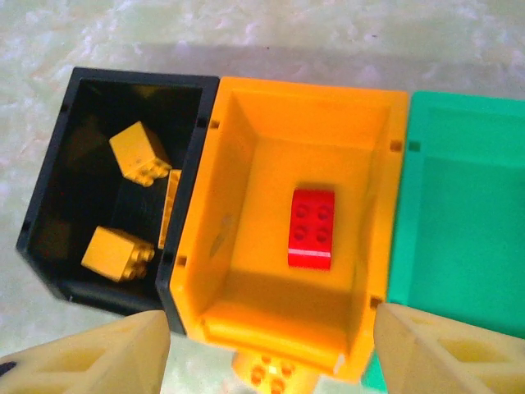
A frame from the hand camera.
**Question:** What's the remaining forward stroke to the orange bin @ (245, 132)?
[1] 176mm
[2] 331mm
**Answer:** [1]

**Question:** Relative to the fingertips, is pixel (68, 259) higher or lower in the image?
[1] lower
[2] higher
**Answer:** [2]

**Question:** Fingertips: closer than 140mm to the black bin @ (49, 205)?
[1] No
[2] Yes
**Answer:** [1]

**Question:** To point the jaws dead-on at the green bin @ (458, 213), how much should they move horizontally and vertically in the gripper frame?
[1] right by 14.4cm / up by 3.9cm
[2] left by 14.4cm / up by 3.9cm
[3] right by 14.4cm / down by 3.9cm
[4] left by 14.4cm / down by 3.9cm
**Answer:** [3]

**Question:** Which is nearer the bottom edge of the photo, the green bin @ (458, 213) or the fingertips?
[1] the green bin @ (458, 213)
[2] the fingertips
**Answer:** [2]

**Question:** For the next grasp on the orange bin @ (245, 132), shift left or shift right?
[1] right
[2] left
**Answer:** [2]

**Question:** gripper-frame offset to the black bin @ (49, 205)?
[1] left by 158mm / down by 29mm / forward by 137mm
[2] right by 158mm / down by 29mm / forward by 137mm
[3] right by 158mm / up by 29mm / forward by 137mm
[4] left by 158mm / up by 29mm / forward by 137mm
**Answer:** [1]

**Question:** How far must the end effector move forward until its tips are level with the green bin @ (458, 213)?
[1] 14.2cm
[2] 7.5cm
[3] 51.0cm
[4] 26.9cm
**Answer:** [1]

